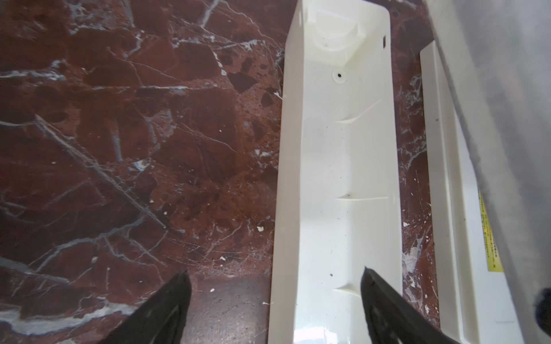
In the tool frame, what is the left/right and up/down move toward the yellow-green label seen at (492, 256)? 23.5 centimeters to the right; 8.2 centimeters down
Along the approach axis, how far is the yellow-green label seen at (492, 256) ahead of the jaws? 8.3 centimeters
